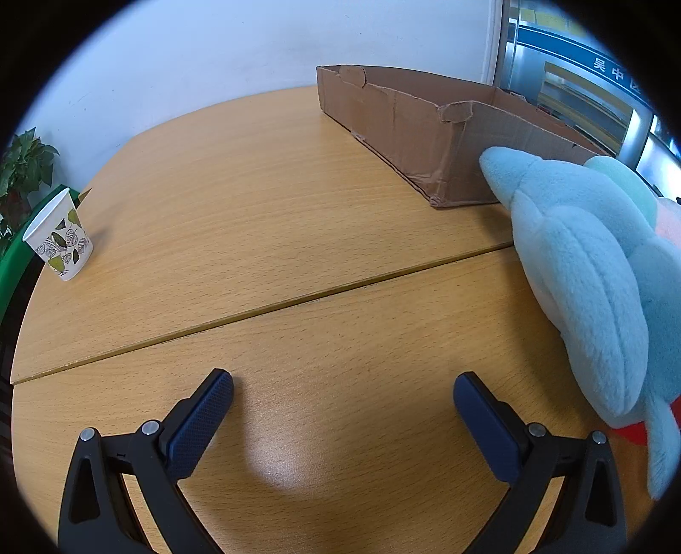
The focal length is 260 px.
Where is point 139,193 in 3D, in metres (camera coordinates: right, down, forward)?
(-0.250, -0.124, 0.235)

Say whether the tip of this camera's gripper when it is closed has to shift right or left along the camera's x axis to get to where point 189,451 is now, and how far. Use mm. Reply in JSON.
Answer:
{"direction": "left", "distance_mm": 50}

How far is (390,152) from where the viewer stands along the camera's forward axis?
8.89 inches

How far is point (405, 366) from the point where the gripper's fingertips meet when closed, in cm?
3.2

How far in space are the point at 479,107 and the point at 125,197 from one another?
1.271 ft

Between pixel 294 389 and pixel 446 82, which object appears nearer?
pixel 294 389

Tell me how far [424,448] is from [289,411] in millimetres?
63

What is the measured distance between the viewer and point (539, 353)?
0.122m

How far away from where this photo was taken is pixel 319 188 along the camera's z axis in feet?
0.695

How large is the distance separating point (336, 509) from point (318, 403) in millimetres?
50

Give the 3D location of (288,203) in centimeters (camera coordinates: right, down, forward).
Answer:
(-4.3, -7.2, 19.9)

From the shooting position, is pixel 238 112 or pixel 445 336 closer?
pixel 445 336

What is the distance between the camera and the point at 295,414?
0.108 meters

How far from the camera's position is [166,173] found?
0.855 feet

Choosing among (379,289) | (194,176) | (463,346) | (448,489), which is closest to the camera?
(448,489)

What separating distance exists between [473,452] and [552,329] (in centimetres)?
9.9

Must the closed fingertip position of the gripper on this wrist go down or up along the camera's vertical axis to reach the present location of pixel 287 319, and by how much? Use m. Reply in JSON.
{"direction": "up", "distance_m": 0.022}

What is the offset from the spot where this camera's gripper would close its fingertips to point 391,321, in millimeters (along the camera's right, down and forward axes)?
(26, -20, 6)

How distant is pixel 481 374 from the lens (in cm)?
11.8

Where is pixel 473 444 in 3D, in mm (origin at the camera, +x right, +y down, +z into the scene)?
(61, 70, 97)

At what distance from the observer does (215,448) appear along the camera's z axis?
9.6 centimetres

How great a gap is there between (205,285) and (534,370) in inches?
8.06

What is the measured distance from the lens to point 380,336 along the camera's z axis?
5.17 inches

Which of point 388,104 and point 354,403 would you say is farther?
point 388,104

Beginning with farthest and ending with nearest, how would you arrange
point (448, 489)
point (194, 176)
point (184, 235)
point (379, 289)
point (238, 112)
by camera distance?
point (238, 112) → point (194, 176) → point (184, 235) → point (379, 289) → point (448, 489)

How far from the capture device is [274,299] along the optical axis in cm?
14.4

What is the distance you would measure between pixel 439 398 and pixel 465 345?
1.32 inches
